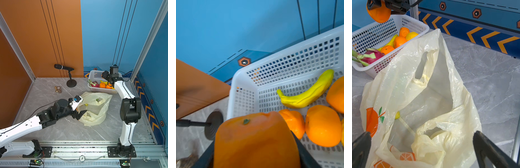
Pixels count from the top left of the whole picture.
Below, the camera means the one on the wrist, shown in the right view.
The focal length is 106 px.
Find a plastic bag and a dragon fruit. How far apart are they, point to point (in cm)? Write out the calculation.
Plastic bag: pixel (402, 75), depth ≈ 23.7 cm
Dragon fruit: pixel (371, 56), depth ≈ 37.8 cm
Gap in the image plane ≈ 15.2 cm
Depth gap = 37.8 - 23.7 = 14.1 cm
Straight-line distance = sqrt(gap in the image plane^2 + depth gap^2) = sqrt(15.2^2 + 14.1^2) = 20.7 cm
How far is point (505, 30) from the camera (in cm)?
50.4
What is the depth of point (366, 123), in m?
0.20
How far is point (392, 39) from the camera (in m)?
0.56
